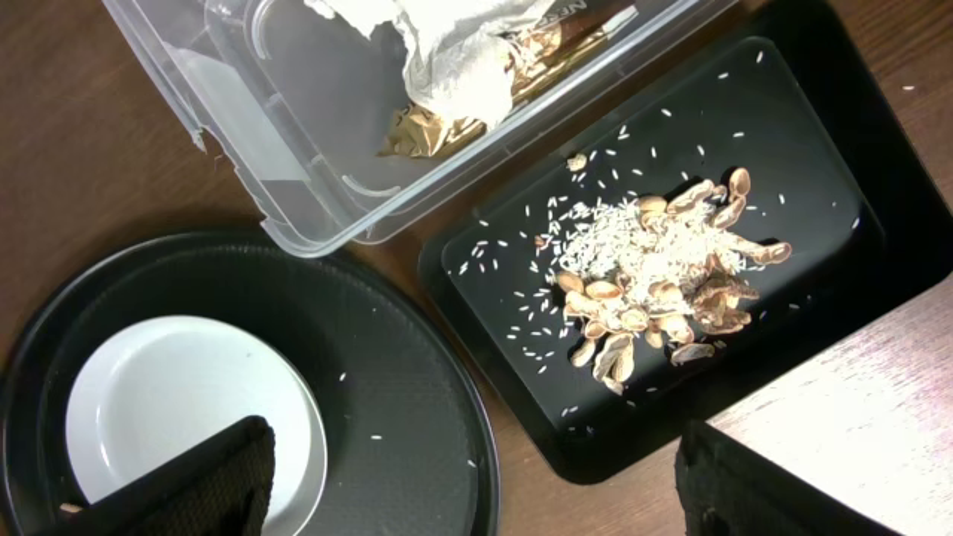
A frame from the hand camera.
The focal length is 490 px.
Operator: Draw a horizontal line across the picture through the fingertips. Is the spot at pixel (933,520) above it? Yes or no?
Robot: no
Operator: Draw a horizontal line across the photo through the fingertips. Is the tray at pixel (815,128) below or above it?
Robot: above
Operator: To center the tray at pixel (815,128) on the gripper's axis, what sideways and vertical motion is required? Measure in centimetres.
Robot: right: 21.4 cm, then up: 2.5 cm
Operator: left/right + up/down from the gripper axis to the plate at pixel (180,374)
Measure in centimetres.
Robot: left: 20.9 cm, then down: 14.1 cm
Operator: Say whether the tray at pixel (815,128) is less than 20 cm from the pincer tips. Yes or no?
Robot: no
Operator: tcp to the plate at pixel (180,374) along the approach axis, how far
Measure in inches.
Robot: 8.1 in
